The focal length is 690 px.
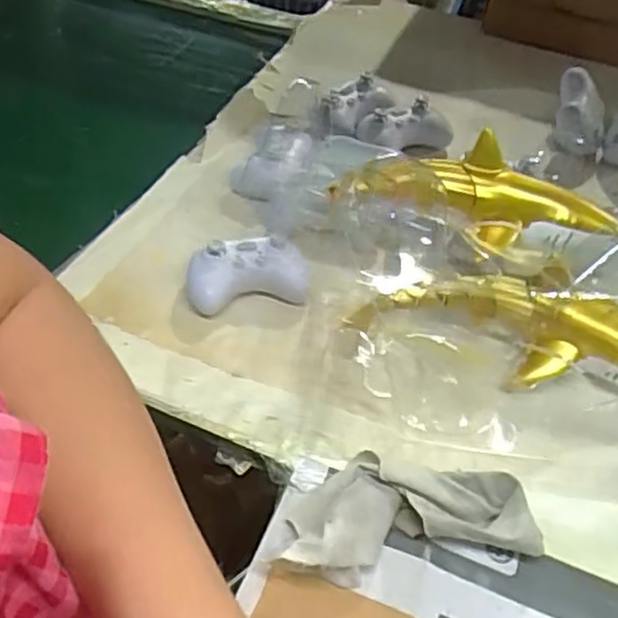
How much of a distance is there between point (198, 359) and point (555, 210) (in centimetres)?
32.7

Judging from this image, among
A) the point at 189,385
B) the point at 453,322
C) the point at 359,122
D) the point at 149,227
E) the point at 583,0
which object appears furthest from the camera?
the point at 583,0

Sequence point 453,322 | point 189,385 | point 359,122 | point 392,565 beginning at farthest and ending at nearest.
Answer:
1. point 359,122
2. point 453,322
3. point 189,385
4. point 392,565

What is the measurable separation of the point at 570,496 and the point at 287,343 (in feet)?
0.832

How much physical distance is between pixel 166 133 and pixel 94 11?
0.812 feet

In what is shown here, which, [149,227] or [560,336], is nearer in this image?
[560,336]

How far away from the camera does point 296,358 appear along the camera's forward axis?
0.596 meters

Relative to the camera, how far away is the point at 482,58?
1043 millimetres

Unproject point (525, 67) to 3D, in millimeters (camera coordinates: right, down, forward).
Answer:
(323, -361, 1049)

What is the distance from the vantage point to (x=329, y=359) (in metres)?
0.594

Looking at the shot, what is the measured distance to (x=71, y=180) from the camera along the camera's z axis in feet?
3.679

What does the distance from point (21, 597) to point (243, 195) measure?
1.807 feet

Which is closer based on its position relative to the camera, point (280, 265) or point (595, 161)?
point (280, 265)

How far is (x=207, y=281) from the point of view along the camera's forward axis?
0.621m

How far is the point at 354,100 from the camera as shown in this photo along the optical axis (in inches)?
33.15

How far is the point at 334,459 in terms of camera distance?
52.8cm

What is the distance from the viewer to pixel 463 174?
60.4 cm

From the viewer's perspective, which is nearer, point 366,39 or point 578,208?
point 578,208

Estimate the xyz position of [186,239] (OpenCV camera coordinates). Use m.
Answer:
(-0.125, -0.071, 0.694)

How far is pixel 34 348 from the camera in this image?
0.287 metres

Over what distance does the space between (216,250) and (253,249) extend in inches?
1.39

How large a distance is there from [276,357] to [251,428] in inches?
3.11

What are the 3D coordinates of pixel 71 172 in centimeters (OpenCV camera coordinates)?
(-39.3, -22.6, 111.6)
